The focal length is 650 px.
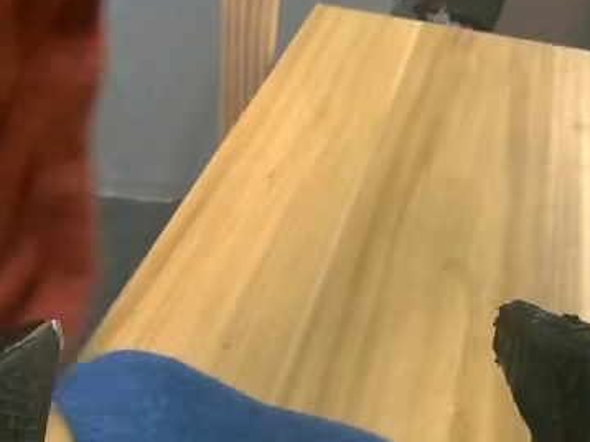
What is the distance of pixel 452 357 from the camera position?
0.329 m

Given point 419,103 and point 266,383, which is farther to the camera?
point 419,103

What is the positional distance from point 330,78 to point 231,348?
248 mm

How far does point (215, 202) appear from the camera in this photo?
39.8 cm

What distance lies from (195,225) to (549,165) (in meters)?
0.228

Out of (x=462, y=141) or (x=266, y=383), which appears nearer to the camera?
(x=266, y=383)

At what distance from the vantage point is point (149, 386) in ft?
0.943

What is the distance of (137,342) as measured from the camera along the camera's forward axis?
322 millimetres

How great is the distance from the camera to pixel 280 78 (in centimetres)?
49.2

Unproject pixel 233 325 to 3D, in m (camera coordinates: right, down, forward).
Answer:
(-0.033, 0.055, 0.335)

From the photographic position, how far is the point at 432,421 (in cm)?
30.0

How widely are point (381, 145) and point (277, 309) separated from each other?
0.149m

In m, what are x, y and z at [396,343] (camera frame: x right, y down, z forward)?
(0.051, 0.063, 0.333)

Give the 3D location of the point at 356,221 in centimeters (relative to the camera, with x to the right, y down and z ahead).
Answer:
(3.5, 0.1, 39.2)

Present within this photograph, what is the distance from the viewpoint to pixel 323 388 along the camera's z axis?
0.309m

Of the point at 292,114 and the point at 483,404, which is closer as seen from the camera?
the point at 483,404

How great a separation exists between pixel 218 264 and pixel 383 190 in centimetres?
11.5

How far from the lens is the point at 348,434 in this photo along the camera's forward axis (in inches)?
10.92

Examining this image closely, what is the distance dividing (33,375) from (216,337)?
0.246 m

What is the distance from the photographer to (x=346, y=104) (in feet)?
1.546

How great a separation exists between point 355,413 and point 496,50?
33.9 cm
